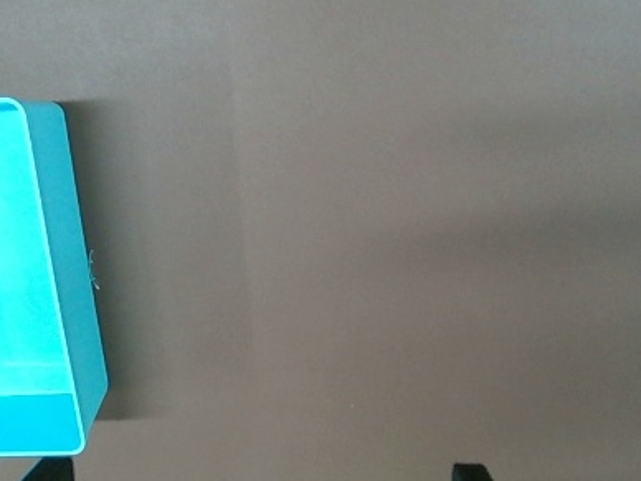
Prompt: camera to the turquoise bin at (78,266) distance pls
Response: 60.9 centimeters.

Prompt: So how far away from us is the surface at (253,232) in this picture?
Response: 62.6 centimeters.

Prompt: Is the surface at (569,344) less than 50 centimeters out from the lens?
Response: No.

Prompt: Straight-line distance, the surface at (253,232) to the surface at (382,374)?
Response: 20.0 centimeters.

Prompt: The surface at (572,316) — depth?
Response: 64.7 centimeters.

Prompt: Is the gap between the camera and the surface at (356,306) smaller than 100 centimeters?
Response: Yes.

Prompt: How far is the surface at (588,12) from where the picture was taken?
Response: 57.2 centimeters.

